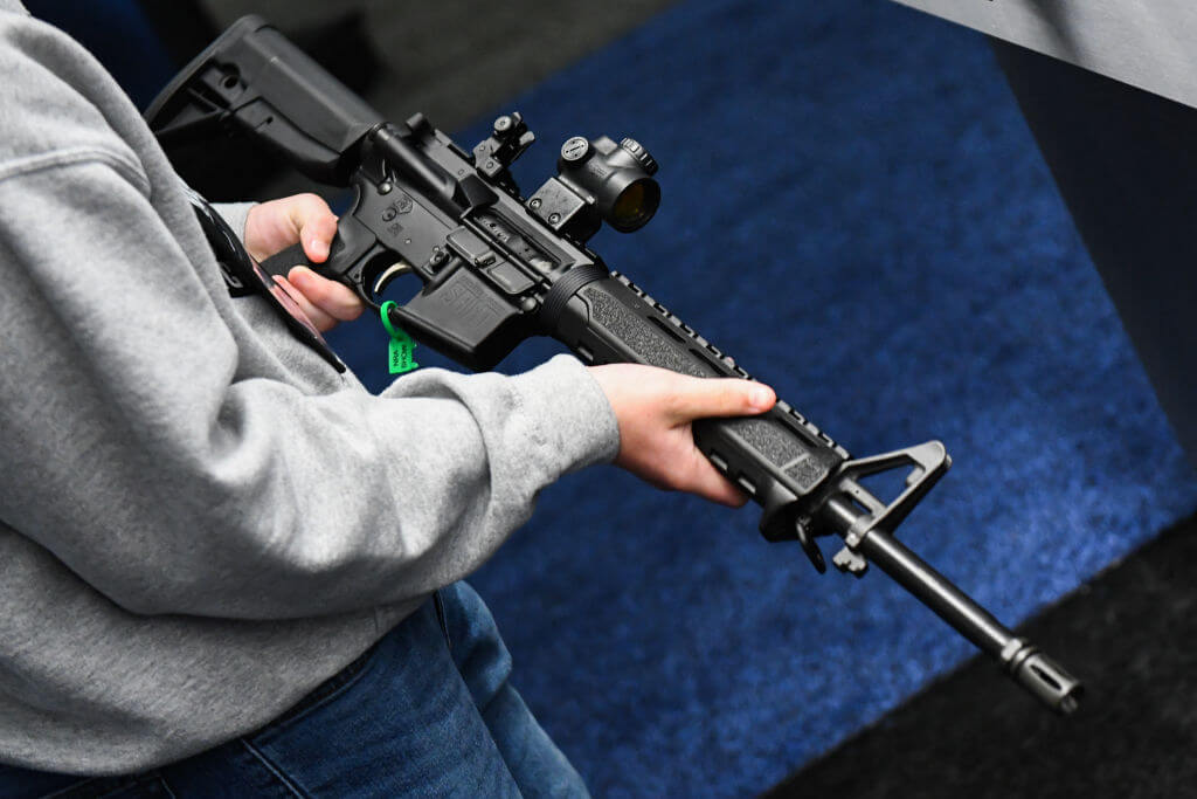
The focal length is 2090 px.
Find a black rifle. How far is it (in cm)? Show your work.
Location: (555, 290)
Opposite edges: (203, 53), (1080, 686)
Apparent size = √((1080 - 203)² + (686 - 53)²) = 1082 px
Physical size ≈ 77.0 cm
Distance from the camera = focal length · physical size / apparent size = 2090 · 77.0 / 1082 = 148.7 cm
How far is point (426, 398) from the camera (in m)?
1.23
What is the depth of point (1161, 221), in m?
1.58
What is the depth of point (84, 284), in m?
1.03
